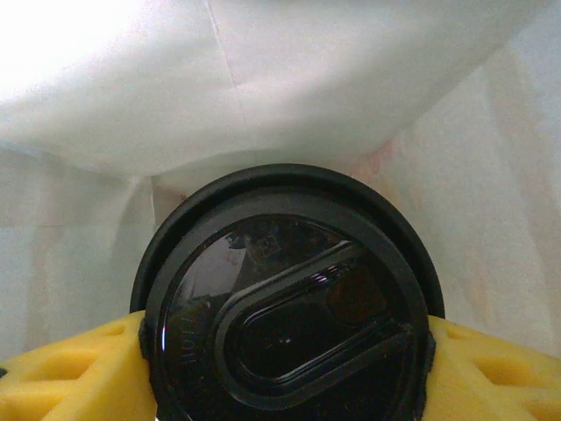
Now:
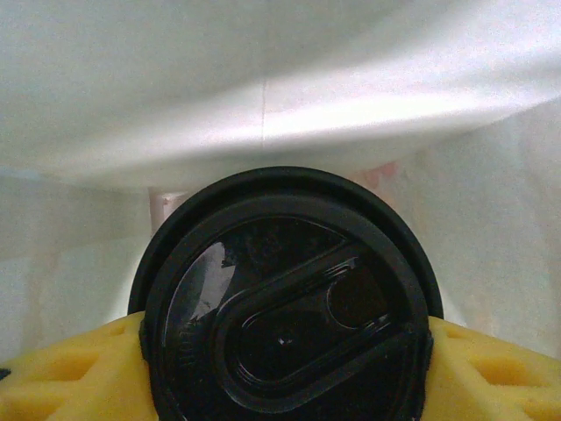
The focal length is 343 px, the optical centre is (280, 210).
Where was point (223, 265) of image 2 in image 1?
moved
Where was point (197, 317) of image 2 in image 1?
moved
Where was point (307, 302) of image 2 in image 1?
moved
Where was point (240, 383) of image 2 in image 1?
moved
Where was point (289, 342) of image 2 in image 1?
moved
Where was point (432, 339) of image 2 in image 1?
on the gripper
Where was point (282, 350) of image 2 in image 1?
moved
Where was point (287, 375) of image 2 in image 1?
moved
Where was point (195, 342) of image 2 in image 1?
moved
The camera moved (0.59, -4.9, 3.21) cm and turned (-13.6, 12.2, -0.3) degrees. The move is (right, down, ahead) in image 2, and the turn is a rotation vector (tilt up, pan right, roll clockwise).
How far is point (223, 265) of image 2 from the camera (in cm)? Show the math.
Same point in image 1: it moved, so can't triangulate
Depth ≈ 8.4 cm
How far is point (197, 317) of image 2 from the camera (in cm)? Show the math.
Same point in image 1: it moved, so can't triangulate
Depth ≈ 8.3 cm
